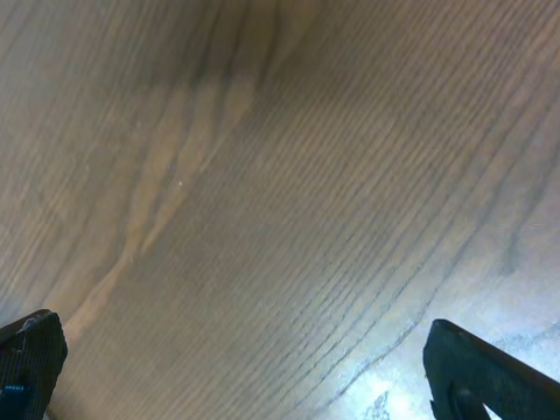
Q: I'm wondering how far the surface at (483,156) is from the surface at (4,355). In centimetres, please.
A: approx 23.4 centimetres
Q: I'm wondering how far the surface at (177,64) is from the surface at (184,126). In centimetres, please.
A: approx 4.3 centimetres
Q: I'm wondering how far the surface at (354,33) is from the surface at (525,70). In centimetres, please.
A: approx 9.3 centimetres
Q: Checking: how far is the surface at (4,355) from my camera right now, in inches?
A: Close to 2.8 inches.
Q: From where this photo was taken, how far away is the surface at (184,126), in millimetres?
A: That's 259 millimetres.
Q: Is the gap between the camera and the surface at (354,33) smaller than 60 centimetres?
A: yes
